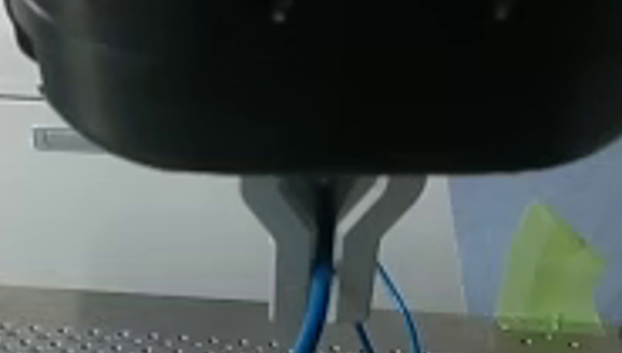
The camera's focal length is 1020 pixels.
Operator: If you measured straight from point (479, 310) to point (526, 260) with a ruler, what would you get?
Robot: 155 millimeters
Operator: distance camera point (458, 284)
Robot: 1198 millimeters
Operator: Which is closer to where the photo was taken from, point (119, 183) or point (526, 260)?
Robot: Point (526, 260)
Operator: Between point (183, 260) and point (149, 351), which is further from where the shot was taken?
Robot: Point (183, 260)
Operator: how far away is point (149, 351) from point (119, 183)
Robot: 556 millimeters
Operator: Point (479, 310) or point (169, 304), farther from camera?
Robot: Point (479, 310)
